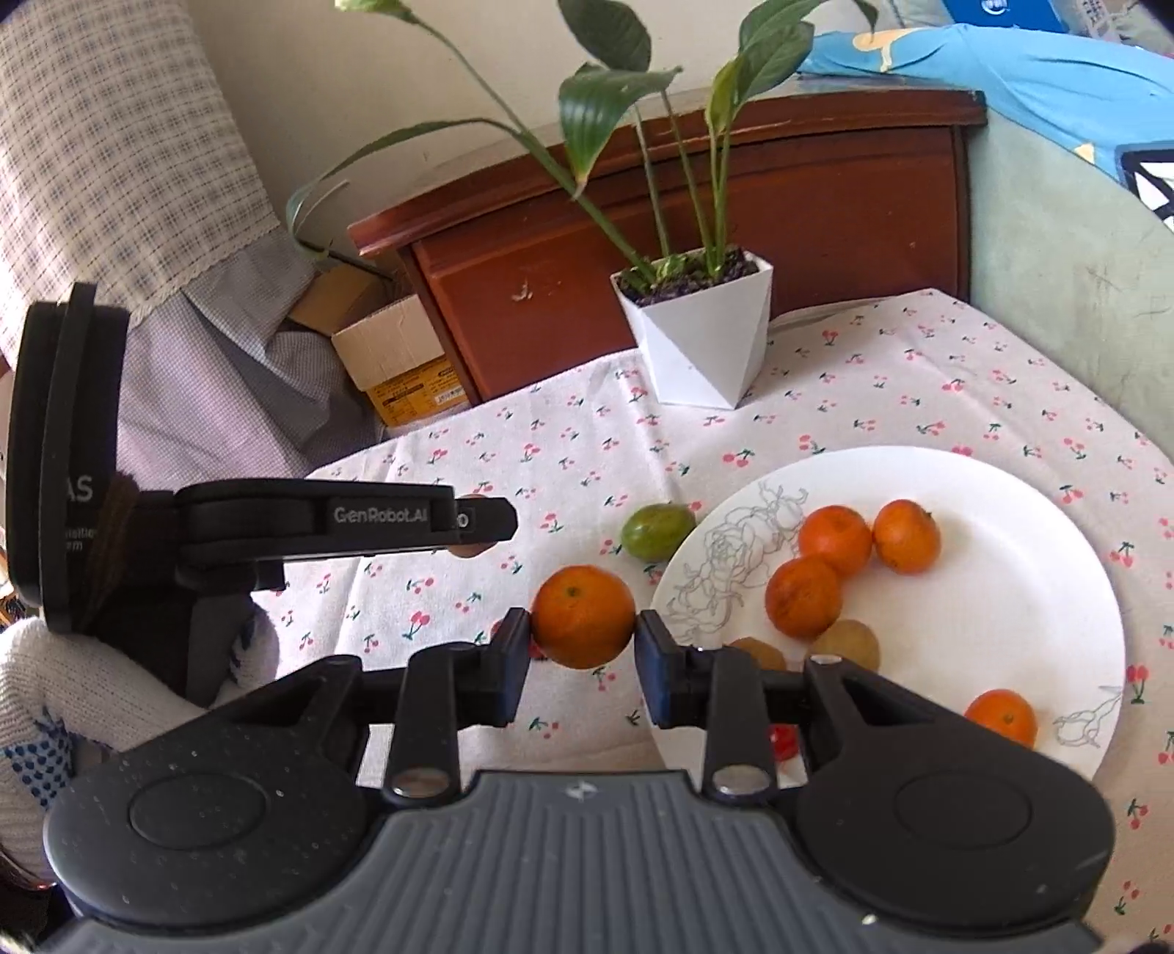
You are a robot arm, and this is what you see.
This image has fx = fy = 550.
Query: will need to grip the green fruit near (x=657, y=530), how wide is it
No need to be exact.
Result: It's about 3cm across.
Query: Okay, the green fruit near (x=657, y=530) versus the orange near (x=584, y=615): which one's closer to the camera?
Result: Should be the orange.
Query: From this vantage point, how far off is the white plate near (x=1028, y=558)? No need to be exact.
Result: Its depth is about 17cm.
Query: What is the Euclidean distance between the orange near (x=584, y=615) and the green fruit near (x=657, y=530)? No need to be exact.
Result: Just about 12cm.
